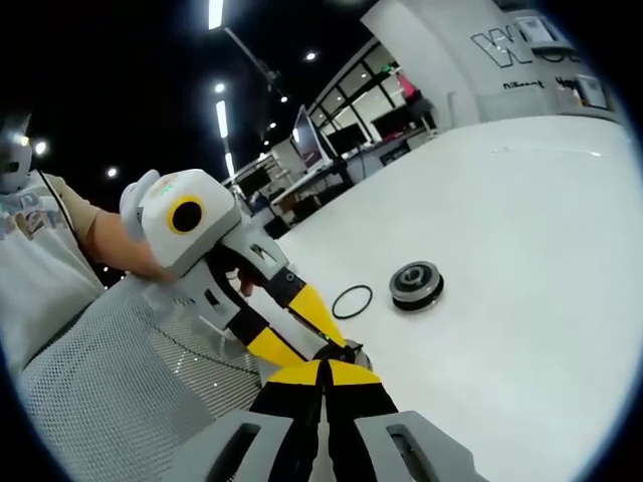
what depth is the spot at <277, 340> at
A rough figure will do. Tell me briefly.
Somewhere near 125 millimetres.
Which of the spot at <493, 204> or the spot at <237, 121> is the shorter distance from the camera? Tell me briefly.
I'd say the spot at <493, 204>.
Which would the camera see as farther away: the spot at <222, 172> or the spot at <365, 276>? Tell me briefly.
the spot at <222, 172>
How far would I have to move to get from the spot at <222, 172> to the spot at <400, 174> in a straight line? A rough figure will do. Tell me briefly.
Roughly 4849 millimetres in a straight line.
